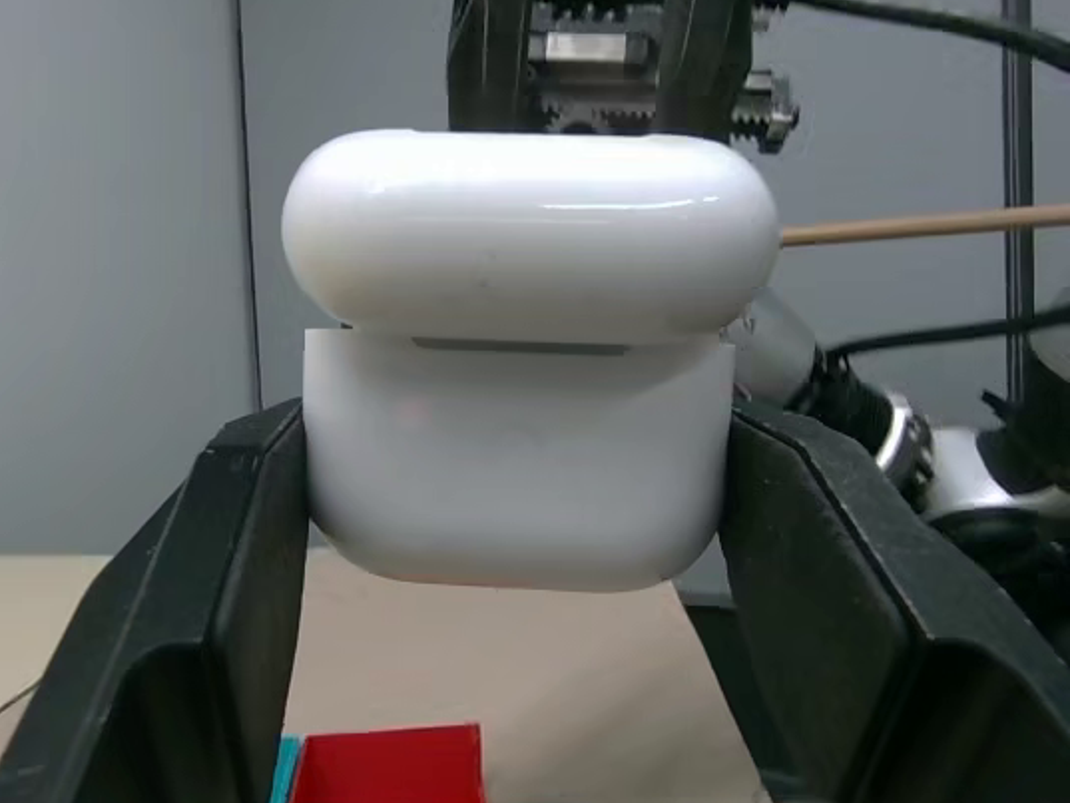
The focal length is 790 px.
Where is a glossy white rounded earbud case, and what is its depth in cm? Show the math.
Position in the image: (519, 407)
Edges: (525, 587), (532, 137)
Apparent size = √((532 − 525)² + (587 − 137)²) = 450 px
Real size ≈ 5.0 cm
Depth = focal length × real size ÷ apparent size = 790 × 5.0 ÷ 450 = 8.8 cm
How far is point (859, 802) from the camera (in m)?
0.065
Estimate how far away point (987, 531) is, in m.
0.301
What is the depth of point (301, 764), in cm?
31.3
